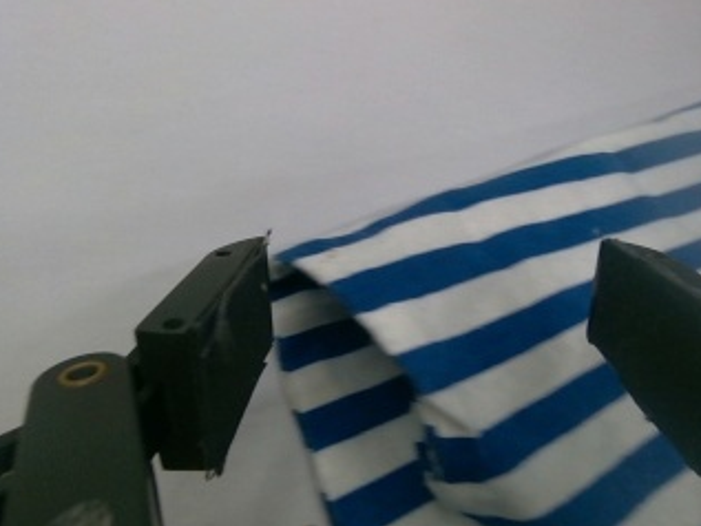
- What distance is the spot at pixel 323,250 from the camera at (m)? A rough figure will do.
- 0.11 m
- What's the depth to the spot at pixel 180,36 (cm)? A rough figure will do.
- 18 cm
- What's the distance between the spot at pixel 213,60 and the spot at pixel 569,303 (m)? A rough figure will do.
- 0.14 m
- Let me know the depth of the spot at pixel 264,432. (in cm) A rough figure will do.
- 11 cm
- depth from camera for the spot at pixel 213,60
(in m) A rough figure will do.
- 0.17 m
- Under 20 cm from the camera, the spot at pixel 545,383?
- Yes
